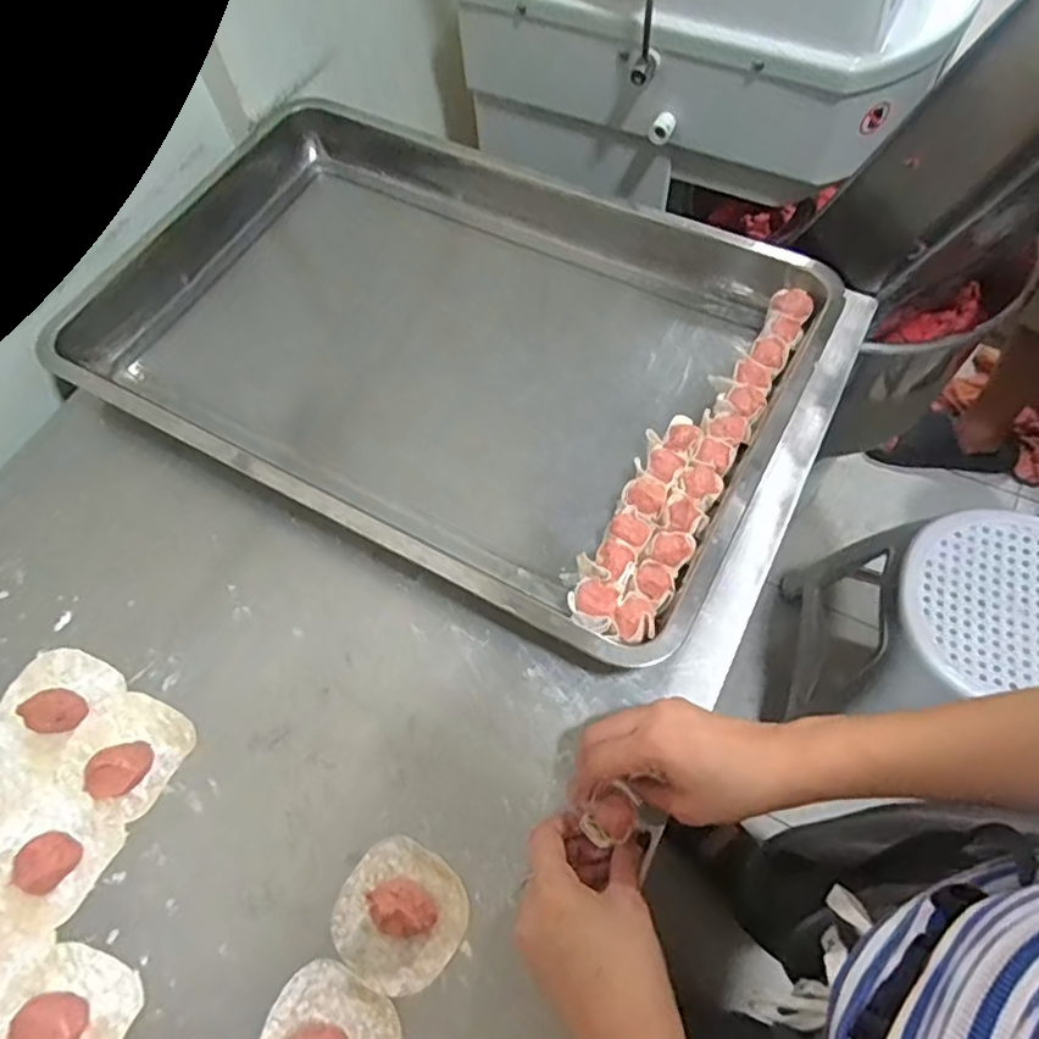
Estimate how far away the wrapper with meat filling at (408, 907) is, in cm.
42.1
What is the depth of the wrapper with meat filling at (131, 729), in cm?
47.7
